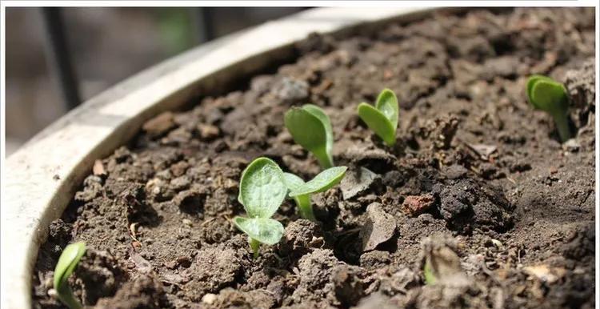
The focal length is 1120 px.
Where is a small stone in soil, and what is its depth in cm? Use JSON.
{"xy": [377, 227], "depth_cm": 41.0}
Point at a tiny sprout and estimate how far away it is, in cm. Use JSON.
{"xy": [261, 202], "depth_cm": 40.5}
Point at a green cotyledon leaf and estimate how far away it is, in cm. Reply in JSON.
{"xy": [311, 131], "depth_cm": 44.2}
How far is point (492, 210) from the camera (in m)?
0.410
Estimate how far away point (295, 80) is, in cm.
51.9
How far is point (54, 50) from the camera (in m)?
0.576
